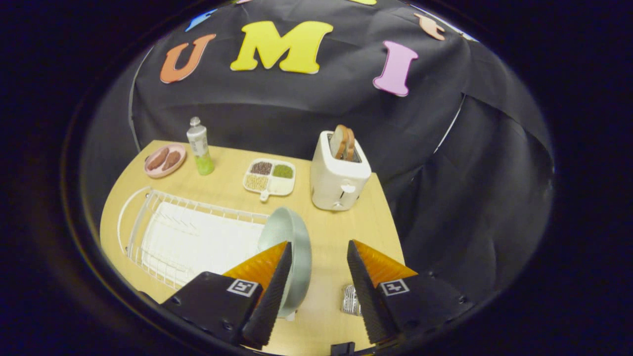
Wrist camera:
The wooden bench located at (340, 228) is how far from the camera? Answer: 17.3 in
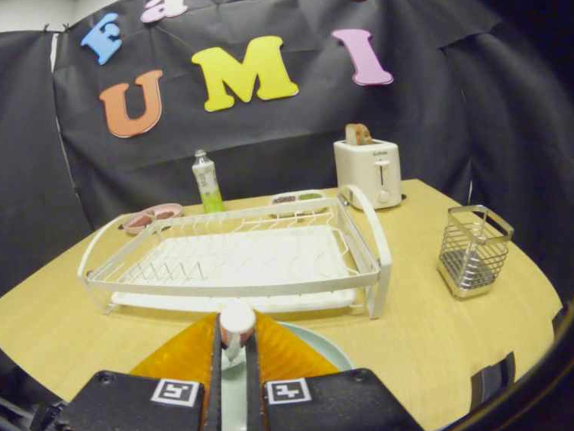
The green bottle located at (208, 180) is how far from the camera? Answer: 24.2 in
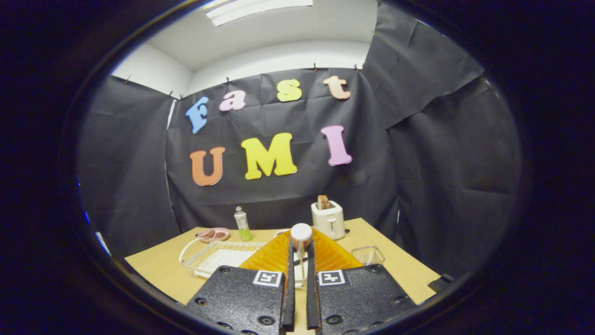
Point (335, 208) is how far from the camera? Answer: 23.9 in
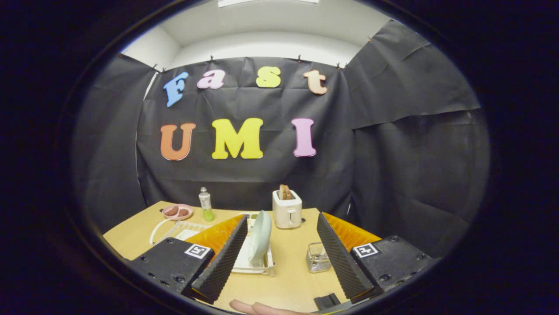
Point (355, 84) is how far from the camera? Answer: 34.9 in
